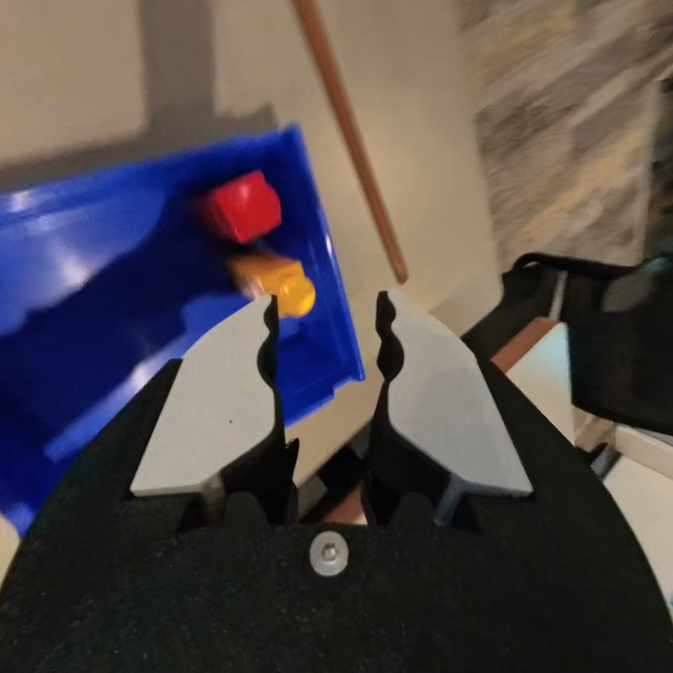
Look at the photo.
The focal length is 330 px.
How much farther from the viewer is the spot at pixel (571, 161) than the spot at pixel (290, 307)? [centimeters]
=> 138.1 cm
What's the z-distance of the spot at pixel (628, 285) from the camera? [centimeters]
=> 70.2 cm
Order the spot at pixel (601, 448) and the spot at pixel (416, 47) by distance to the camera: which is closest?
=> The spot at pixel (416, 47)
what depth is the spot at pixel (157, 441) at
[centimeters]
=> 6.9 cm
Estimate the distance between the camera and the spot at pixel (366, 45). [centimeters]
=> 31.2 cm
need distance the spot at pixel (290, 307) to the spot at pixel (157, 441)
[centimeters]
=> 15.4 cm
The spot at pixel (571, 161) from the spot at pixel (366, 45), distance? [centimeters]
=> 178.6 cm
